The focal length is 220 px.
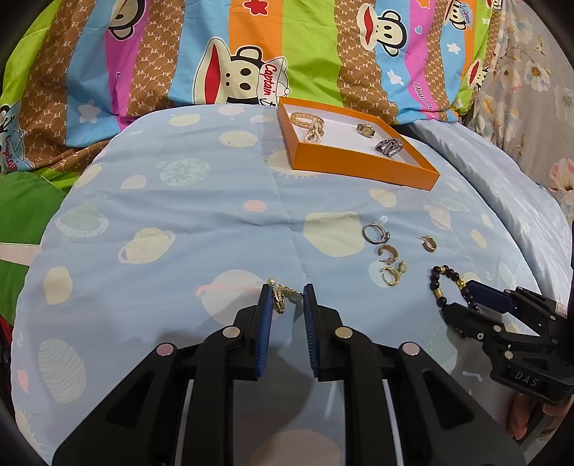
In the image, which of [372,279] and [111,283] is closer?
[111,283]

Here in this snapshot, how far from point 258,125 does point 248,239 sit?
0.688ft

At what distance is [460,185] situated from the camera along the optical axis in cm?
31.4

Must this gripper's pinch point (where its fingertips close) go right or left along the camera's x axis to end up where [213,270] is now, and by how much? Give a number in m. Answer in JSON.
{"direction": "left", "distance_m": 0.046}

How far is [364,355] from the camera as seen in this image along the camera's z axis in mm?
62

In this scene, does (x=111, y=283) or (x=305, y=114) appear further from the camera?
(x=305, y=114)

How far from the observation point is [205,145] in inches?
9.21

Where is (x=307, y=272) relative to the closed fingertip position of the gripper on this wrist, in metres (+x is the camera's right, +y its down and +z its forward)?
(0.014, -0.008, 0.015)

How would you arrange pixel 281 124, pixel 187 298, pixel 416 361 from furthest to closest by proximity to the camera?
pixel 281 124 > pixel 187 298 > pixel 416 361

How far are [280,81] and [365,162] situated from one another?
0.347 metres

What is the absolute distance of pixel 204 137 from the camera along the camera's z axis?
247mm

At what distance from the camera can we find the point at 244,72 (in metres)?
0.366

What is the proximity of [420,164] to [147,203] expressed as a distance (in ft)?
1.145

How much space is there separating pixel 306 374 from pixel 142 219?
161mm

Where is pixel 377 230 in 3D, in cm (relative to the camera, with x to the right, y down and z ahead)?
(8.0, -0.2, 18.3)

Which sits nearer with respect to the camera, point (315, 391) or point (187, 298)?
point (315, 391)

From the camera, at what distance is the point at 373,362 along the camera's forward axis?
5.8cm

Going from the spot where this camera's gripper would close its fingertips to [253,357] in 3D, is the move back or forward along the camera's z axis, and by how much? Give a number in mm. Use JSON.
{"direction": "back", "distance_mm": 63}

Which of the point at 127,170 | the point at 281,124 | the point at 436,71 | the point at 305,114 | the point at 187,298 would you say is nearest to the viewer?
the point at 187,298

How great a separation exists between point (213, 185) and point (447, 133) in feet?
2.076

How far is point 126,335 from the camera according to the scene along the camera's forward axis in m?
0.092

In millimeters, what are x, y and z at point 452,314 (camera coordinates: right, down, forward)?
(127, 62, 125)

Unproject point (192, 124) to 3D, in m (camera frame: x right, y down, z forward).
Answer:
(-0.136, -0.156, 0.272)

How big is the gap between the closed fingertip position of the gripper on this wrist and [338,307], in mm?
35

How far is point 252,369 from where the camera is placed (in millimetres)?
63

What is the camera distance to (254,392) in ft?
0.297

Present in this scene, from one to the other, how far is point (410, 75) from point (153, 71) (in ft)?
2.394
